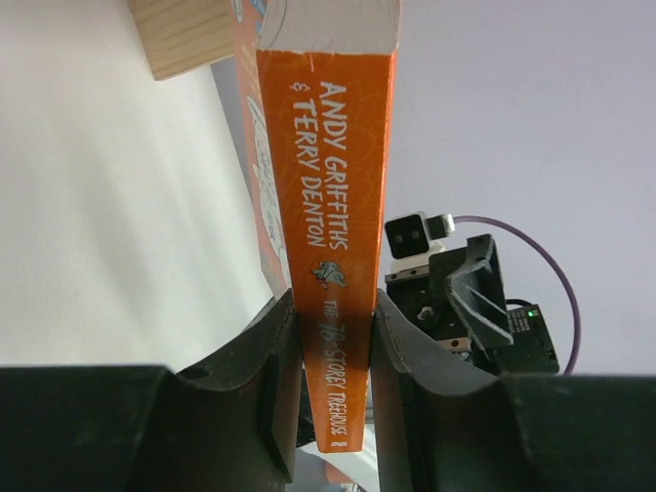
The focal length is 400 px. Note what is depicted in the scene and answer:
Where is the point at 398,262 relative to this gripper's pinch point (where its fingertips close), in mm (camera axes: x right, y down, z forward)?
(64, -3, 252)

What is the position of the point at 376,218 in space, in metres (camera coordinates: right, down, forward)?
(0.010, -0.006, 0.092)

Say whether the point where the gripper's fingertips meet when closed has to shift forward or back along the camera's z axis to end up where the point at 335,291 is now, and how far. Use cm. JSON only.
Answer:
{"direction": "back", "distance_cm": 3.9}

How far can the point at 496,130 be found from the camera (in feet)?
2.078

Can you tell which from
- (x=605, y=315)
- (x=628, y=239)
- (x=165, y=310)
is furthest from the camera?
(x=605, y=315)

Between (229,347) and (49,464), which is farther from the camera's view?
(229,347)

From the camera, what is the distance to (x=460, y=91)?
624 millimetres

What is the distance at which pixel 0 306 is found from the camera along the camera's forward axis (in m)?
0.307

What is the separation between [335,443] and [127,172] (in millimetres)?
397

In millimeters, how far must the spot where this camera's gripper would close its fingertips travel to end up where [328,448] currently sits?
84

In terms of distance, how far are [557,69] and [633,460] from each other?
2.278ft

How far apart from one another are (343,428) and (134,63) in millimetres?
508

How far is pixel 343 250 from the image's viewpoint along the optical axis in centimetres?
9.9

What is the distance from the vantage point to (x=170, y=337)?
475mm

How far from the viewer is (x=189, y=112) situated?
1.911ft

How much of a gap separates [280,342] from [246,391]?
3.3 centimetres

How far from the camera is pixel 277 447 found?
8.2cm

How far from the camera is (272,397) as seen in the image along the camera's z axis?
7.6 cm

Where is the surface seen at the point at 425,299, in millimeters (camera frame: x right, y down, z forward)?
(84, 48, 363)

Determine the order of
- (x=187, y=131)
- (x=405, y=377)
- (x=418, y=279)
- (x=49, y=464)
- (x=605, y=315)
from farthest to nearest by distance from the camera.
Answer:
1. (x=605, y=315)
2. (x=187, y=131)
3. (x=418, y=279)
4. (x=405, y=377)
5. (x=49, y=464)

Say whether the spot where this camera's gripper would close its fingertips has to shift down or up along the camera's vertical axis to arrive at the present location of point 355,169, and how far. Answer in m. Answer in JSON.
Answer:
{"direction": "up", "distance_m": 0.035}

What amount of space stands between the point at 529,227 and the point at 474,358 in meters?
0.402

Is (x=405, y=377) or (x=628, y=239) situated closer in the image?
(x=405, y=377)

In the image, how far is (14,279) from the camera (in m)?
0.320

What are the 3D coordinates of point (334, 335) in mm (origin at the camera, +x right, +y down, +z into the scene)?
(0, 28, 124)

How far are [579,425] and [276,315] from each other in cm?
9.0

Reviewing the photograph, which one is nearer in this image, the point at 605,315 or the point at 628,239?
the point at 628,239
